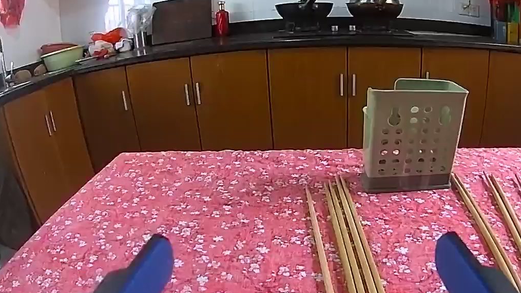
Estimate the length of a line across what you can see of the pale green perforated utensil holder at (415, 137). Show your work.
Actual span: about 15.8 cm
Edge pixels: (411, 191), (417, 78)
Apparent span = sqrt((417 - 411)^2 + (191 - 78)^2) = 113 px
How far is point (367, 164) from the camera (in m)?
0.42
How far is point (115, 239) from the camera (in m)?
0.32
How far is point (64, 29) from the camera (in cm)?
180.6
